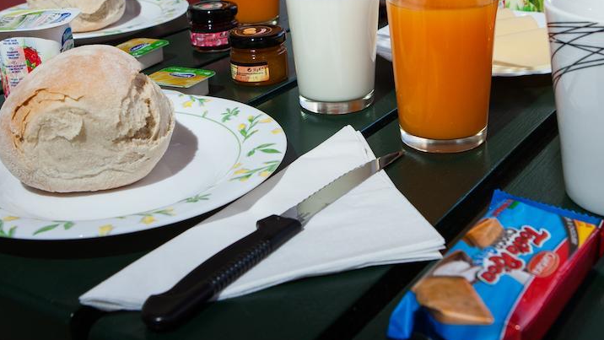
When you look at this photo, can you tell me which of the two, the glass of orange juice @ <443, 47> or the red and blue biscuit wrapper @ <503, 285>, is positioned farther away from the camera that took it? the glass of orange juice
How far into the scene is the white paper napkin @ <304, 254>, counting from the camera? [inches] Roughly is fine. 21 in
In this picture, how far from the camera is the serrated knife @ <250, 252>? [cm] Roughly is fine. 52 cm
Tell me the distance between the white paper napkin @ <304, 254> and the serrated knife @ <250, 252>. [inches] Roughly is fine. 1 in
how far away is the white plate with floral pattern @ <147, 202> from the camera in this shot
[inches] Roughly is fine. 23 in
